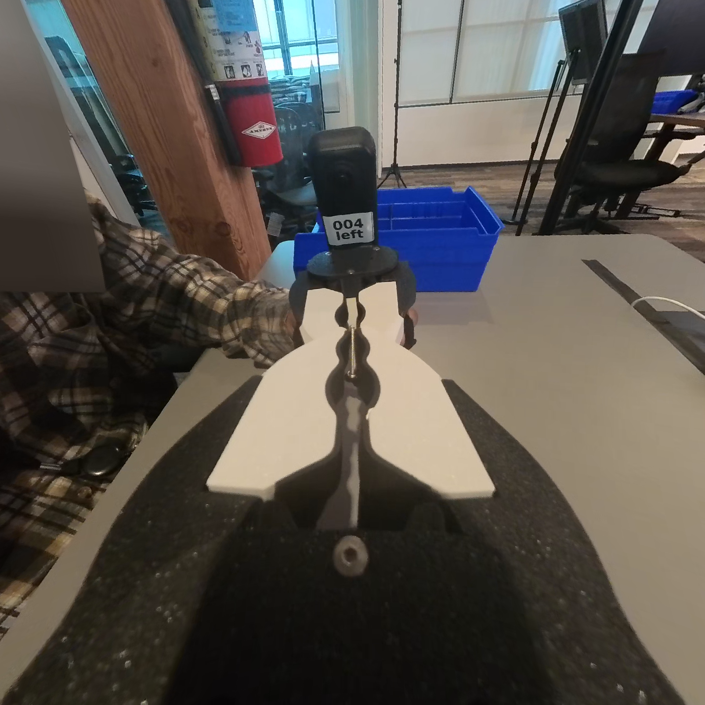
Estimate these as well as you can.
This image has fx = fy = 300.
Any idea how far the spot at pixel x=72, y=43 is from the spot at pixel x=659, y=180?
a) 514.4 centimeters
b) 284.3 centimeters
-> a
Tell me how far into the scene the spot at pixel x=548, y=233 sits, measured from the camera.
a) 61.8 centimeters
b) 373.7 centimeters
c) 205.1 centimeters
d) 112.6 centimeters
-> d
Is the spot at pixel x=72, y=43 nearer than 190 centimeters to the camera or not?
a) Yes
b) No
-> b
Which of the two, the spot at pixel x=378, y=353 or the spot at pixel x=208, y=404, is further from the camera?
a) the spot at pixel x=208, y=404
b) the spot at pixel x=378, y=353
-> a
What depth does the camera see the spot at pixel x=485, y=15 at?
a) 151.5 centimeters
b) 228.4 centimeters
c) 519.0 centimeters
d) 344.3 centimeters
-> d
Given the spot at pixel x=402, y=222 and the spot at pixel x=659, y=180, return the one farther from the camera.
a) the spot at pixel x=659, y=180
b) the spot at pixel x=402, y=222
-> a
